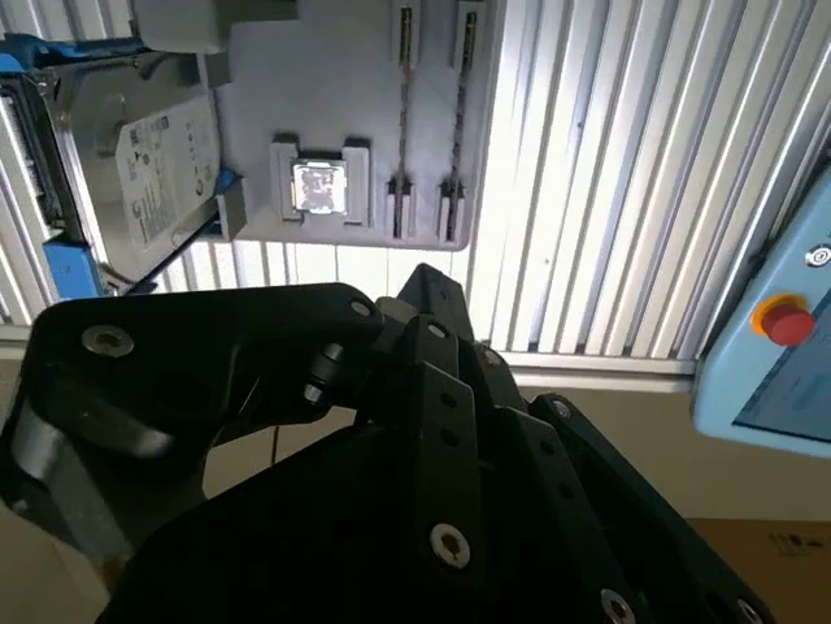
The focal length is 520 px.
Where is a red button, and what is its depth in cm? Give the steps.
Pixel: (788, 324)
Endpoints: (775, 306), (802, 342)
Size in the image = sqrt((802 - 775)^2 + (342 - 306)^2) = 45 px
True size ≈ 3.0 cm
Depth = focal length * true size / size in the image = 520 * 3.0 / 45 = 34.7 cm
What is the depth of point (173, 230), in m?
0.281
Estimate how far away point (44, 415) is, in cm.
6.5
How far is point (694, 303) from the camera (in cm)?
40.8
